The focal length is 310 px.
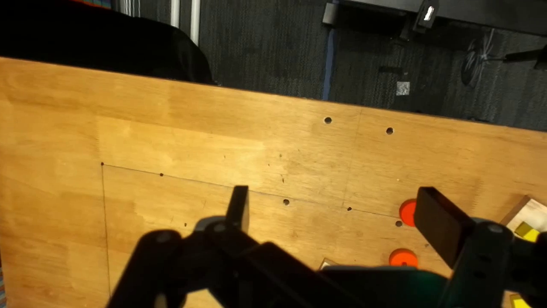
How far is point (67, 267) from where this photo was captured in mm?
559

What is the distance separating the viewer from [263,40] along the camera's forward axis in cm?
124.4

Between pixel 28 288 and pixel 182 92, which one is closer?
pixel 182 92

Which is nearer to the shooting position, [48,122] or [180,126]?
[180,126]

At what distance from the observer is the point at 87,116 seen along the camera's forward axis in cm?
47.9

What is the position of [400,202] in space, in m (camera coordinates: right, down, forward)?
(0.170, 0.063, 0.426)

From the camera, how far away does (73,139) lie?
0.494 meters

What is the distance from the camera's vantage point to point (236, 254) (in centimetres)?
9.6

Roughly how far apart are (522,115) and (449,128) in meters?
1.043

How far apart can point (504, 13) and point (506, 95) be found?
0.871 m

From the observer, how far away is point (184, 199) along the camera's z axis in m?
0.484

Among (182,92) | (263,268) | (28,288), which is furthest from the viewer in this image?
(28,288)

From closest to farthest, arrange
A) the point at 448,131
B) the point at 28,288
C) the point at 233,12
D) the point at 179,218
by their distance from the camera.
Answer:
1. the point at 448,131
2. the point at 179,218
3. the point at 28,288
4. the point at 233,12

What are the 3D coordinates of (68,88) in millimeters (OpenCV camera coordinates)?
(-312, -102, 474)

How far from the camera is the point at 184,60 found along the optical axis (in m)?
1.215

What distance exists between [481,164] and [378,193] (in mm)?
129

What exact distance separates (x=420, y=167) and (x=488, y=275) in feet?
1.155

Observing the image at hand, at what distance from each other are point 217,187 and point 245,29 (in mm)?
952

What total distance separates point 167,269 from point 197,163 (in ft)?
1.255

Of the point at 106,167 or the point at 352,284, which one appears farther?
the point at 106,167

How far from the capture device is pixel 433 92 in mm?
1187

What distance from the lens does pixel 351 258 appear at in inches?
18.07

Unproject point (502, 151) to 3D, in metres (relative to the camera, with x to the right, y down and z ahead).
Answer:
(0.280, -0.006, 0.387)
